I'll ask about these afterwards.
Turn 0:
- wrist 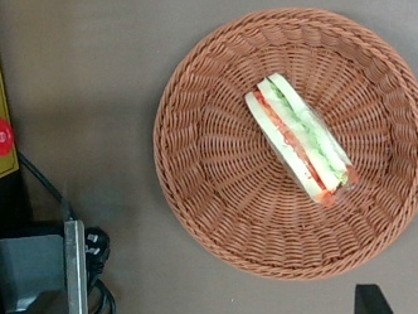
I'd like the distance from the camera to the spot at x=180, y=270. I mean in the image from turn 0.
24.9 in
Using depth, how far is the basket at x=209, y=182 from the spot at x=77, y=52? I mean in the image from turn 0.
8.5 in
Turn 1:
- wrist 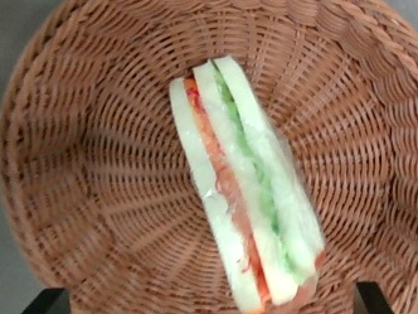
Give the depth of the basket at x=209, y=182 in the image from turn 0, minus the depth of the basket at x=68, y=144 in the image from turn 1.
8.8 in
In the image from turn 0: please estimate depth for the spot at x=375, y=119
20.4 in
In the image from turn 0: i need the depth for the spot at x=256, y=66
21.0 in
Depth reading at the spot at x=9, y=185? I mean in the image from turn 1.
13.3 in
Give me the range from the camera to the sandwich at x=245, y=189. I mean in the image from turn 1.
10.2 in
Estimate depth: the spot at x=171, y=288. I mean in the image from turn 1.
15.4 in
